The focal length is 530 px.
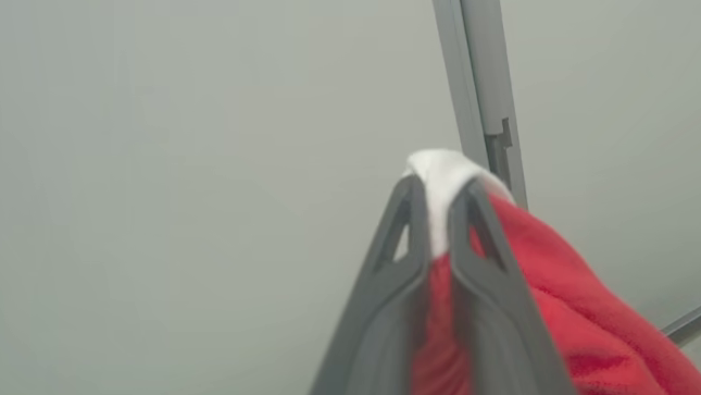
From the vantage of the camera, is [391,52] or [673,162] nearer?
[391,52]

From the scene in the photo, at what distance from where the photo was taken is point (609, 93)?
1.802 ft

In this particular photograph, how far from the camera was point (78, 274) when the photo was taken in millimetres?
453

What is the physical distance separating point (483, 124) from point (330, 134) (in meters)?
0.168

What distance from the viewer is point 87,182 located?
432 millimetres

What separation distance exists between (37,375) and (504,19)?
49.6cm

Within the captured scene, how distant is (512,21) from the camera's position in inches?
19.41

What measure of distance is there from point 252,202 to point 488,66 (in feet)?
0.857

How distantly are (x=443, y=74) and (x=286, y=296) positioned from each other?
0.842 feet

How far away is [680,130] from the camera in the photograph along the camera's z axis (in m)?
0.596

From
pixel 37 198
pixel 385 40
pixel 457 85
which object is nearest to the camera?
pixel 37 198

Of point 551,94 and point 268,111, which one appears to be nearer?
point 268,111

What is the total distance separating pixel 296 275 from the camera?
0.517 metres

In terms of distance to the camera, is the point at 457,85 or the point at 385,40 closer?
the point at 385,40

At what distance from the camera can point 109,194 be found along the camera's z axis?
1.443 ft

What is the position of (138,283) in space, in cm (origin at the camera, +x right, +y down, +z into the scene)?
(-16.7, 6.8, 47.0)

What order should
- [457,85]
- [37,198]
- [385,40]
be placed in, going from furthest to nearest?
[457,85], [385,40], [37,198]

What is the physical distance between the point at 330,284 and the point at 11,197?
0.855 ft

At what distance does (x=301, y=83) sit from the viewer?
460 mm

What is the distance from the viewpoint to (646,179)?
60.8 centimetres

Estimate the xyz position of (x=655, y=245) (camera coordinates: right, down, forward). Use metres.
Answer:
(0.400, 0.066, 0.652)

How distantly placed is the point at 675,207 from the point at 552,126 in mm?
242

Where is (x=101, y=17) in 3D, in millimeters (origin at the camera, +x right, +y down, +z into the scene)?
(-173, -127, 398)
